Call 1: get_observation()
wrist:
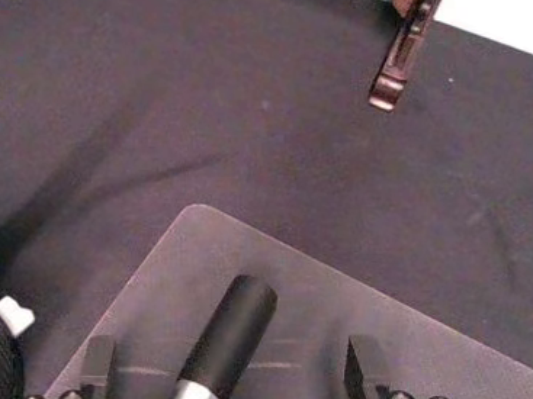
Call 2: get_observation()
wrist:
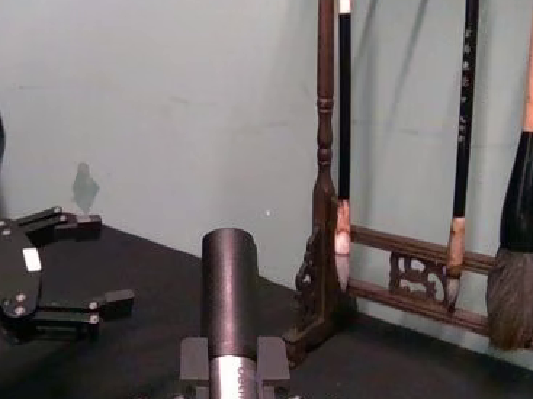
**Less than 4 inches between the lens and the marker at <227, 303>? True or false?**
false

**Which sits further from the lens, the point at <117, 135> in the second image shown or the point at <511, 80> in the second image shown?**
Between the point at <511, 80> in the second image shown and the point at <117, 135> in the second image shown, the greater distance from the camera belongs to the point at <117, 135> in the second image shown.

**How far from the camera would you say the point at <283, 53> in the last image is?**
The point at <283, 53> in the last image lies at roughly 20.8 inches from the camera.

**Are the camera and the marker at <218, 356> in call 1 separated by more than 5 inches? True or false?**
true

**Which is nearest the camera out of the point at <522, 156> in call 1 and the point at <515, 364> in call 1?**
Of the point at <522, 156> in call 1 and the point at <515, 364> in call 1, nearest the camera position is the point at <515, 364> in call 1.

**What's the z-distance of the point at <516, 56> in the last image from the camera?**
Measured from the camera, the point at <516, 56> in the last image is 16.0 inches away.

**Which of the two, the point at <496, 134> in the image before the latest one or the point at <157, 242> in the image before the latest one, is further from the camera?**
Ranking the point at <496, 134> in the image before the latest one and the point at <157, 242> in the image before the latest one by depth, the farther comes out as the point at <496, 134> in the image before the latest one.

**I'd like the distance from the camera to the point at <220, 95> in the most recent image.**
The point at <220, 95> in the most recent image appears at a camera distance of 23.3 inches.

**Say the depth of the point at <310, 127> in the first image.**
Judging by eye, the point at <310, 127> in the first image is 11.7 inches from the camera.

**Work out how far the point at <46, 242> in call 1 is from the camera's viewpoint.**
Measured from the camera, the point at <46, 242> in call 1 is 9.2 inches away.

